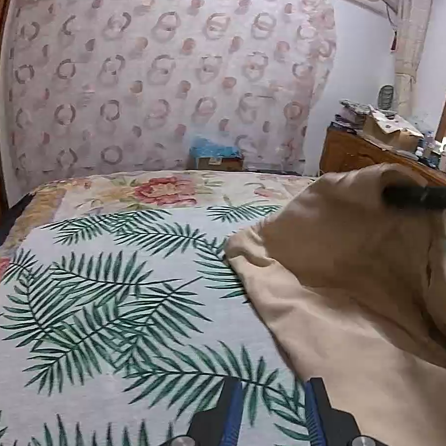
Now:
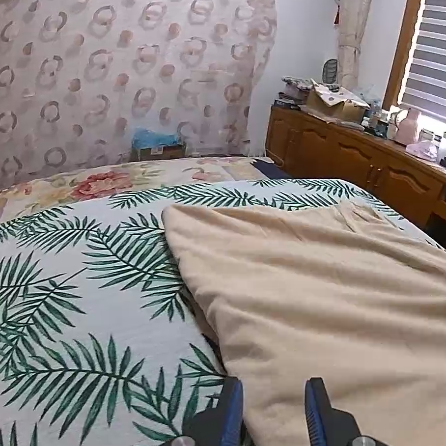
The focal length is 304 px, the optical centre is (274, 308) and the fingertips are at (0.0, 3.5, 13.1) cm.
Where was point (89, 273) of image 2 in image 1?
[207, 283]
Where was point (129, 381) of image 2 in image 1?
[267, 387]
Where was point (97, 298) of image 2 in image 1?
[221, 308]
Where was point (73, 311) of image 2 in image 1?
[198, 318]
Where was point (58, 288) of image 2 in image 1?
[176, 293]
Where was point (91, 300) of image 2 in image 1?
[215, 309]
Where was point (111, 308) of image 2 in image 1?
[238, 319]
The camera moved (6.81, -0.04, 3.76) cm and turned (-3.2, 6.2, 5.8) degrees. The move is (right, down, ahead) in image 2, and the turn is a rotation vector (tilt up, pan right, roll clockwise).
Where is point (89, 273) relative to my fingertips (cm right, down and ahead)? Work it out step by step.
Same point in image 1: (207, 283)
Lens distortion: too large to triangulate
Estimated depth ≈ 23.5 cm
Right of the camera ≈ -16.6 cm
Down from the camera ≈ -3.1 cm
From the fingertips = (right, down, depth) - fingertips = (-16.6, -3.1, 23.5) - (0.0, 3.5, 13.1) = (-16.6, -6.6, 10.4) cm
Between the fingers? no
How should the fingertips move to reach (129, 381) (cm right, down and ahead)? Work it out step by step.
Same point in image 1: (267, 387)
Lens distortion: too large to triangulate
Estimated depth ≈ 17.1 cm
Right of the camera ≈ -9.1 cm
Down from the camera ≈ 4.5 cm
From the fingertips = (right, down, depth) - fingertips = (-9.1, 4.5, 17.1) - (0.0, 3.5, 13.1) = (-9.1, 1.0, 4.0) cm
Between the fingers? no
